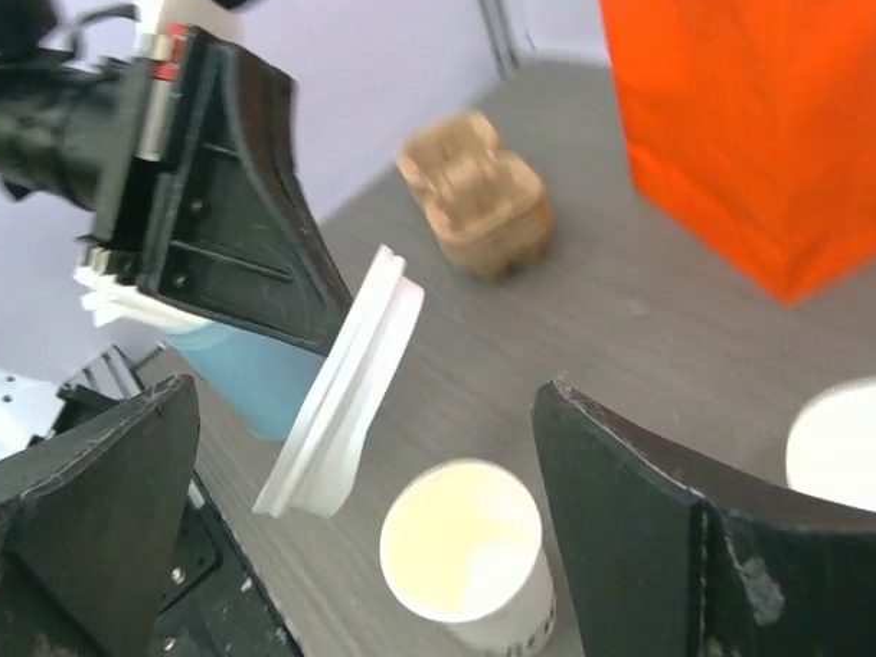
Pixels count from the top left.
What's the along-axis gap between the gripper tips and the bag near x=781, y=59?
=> 24.8 centimetres more.
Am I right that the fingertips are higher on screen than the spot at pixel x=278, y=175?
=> No.
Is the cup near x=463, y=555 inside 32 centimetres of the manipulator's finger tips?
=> Yes
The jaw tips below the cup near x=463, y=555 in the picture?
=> No.
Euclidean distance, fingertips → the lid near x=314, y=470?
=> 2.7 centimetres away.
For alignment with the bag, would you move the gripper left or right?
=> That's right.
